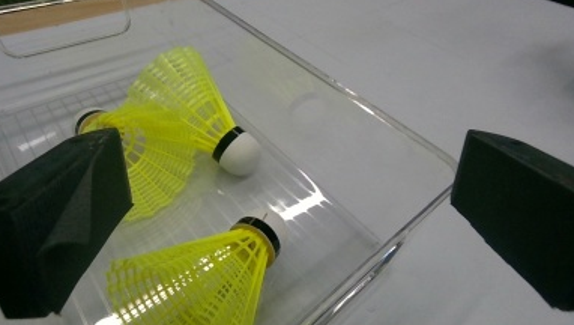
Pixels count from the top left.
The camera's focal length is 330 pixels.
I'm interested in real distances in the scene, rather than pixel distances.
need distance pixel <540, 125> to pixel <167, 88>
Answer:
31 cm
Can you tell me which is farther away, pixel <538, 71> or pixel <260, 75>?
Answer:
Pixel <538, 71>
How much distance lies between pixel <559, 312> and pixel <260, 75>, point to point?
Answer:
25 cm
Judge whether pixel <215, 261> lies more than 20 cm away from the camera.
Answer:
Nope
For my depth test, please say which of pixel <138, 15> and pixel <559, 312> is the farther object.
Answer:
Pixel <138, 15>
What's the depth of pixel <540, 125> in this frame?
Answer:
29 cm
Please give distance of pixel <138, 15> from pixel <215, 261>.
Answer:
22 cm
